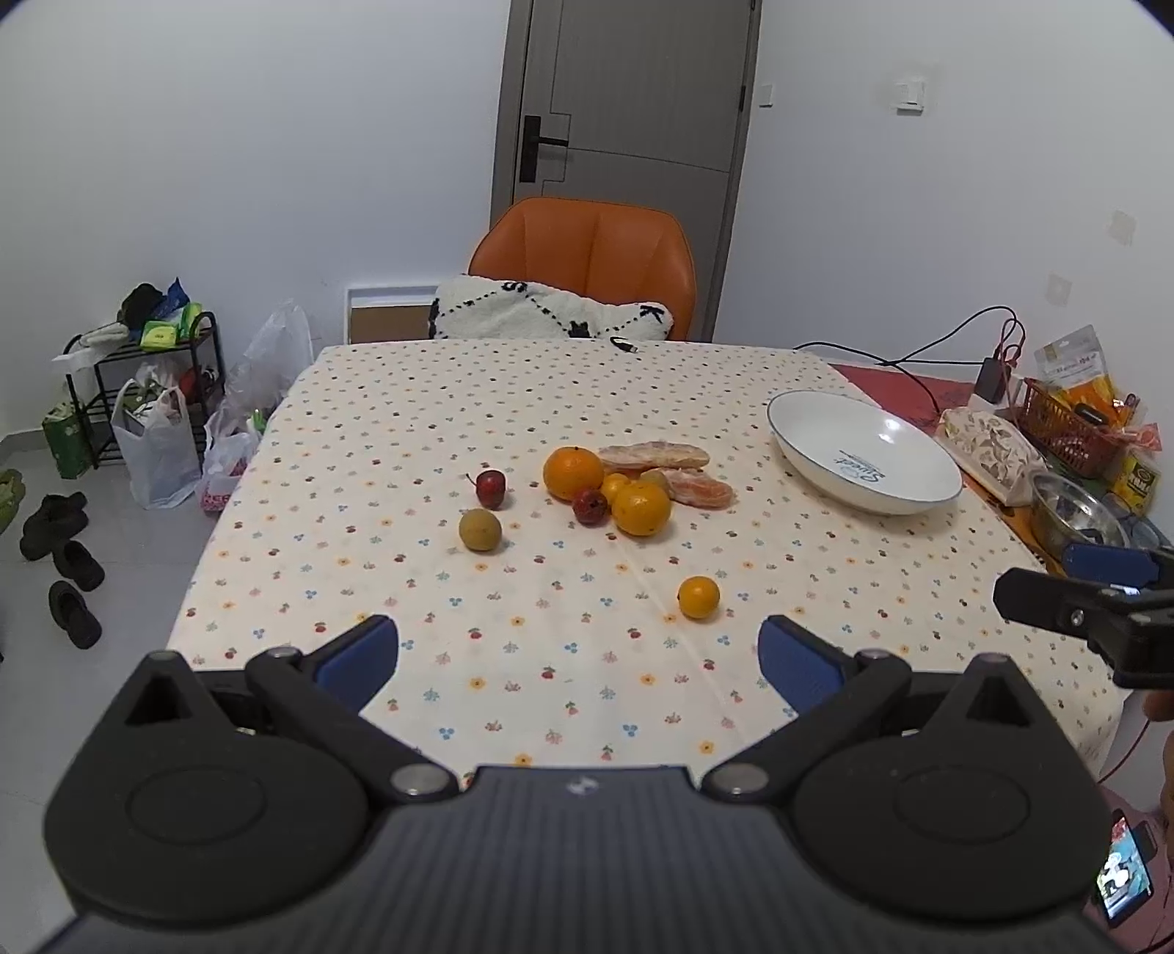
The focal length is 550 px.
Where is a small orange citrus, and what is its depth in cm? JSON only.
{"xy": [696, 595], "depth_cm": 31.3}
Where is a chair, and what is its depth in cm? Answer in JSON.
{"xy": [588, 249], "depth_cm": 112.0}
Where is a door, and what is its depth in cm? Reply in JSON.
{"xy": [629, 108], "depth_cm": 155.4}
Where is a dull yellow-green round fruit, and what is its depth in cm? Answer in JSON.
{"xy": [480, 528], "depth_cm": 34.4}
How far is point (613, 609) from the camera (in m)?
0.322
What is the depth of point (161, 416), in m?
1.315
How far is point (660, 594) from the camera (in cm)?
33.7
